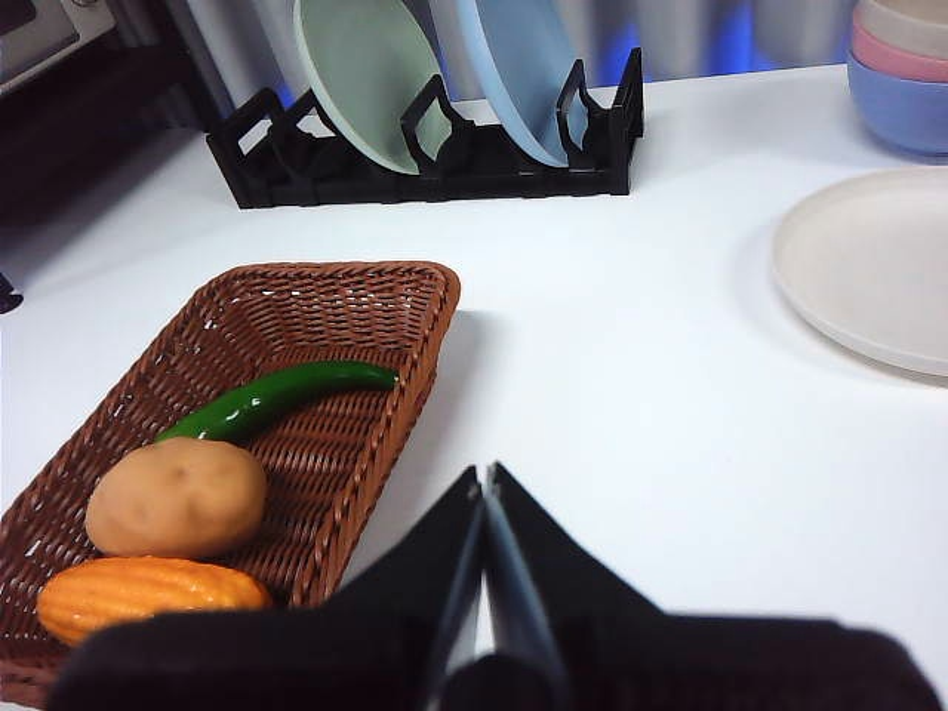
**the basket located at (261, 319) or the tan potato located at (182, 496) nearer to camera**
the tan potato

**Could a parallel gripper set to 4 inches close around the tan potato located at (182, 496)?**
yep

